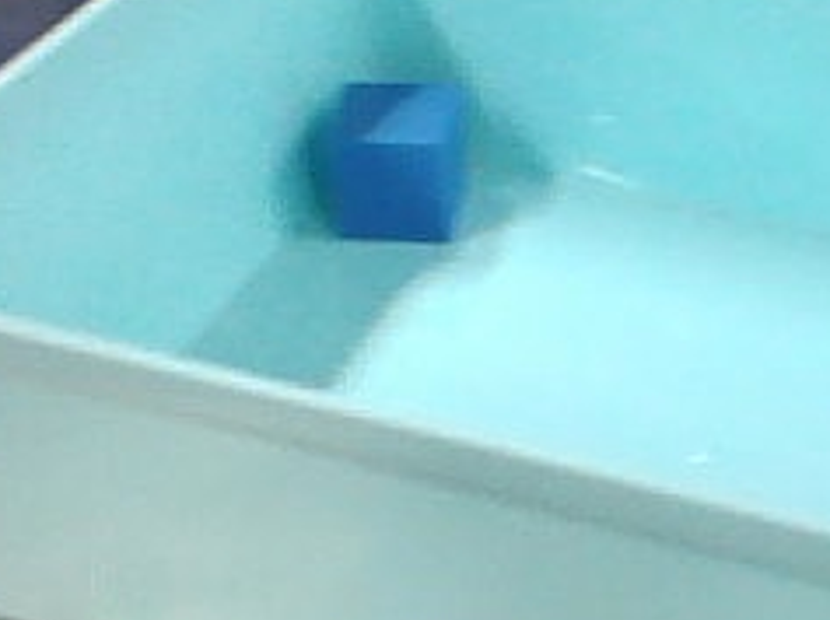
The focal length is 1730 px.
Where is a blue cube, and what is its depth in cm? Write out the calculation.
Location: (393, 134)
Edges: (390, 85), (390, 239)
Apparent size = 239 - 85 = 154 px
True size ~ 4.5 cm
Depth = focal length * true size / apparent size = 1730 * 4.5 / 154 = 50.6 cm
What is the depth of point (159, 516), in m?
0.344
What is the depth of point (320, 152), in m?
0.514
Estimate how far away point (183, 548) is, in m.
0.349
